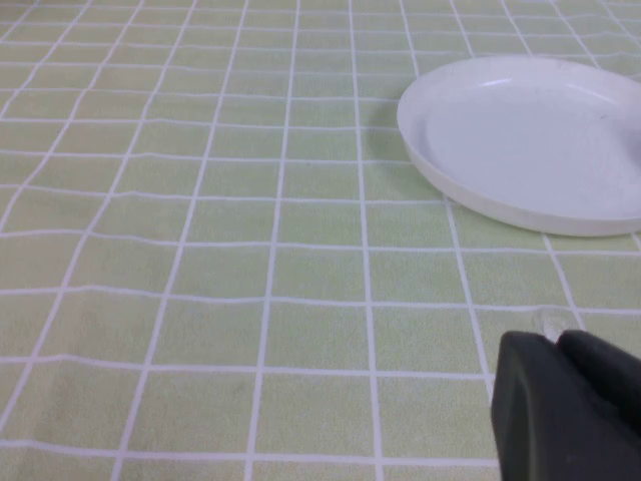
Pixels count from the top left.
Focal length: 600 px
Is the white plate at (x=521, y=140) further back in the scene than pixel (x=444, y=213)?
[A] Yes [B] No
A
Which one is closer up, pixel (x=359, y=264) or pixel (x=534, y=365)?
[A] pixel (x=359, y=264) [B] pixel (x=534, y=365)
B
Give me the depth of pixel (x=483, y=442).
[A] 7.0 cm [B] 3.8 cm [C] 12.8 cm [D] 23.3 cm
D
Please estimate how far the white plate at (x=521, y=140) lies from pixel (x=607, y=248).
[A] 10.3 cm [B] 15.8 cm
A
What's the distance between pixel (x=592, y=54) and pixel (x=230, y=72)?
[A] 13.1 cm [B] 19.4 cm [C] 8.8 cm [D] 28.9 cm
D
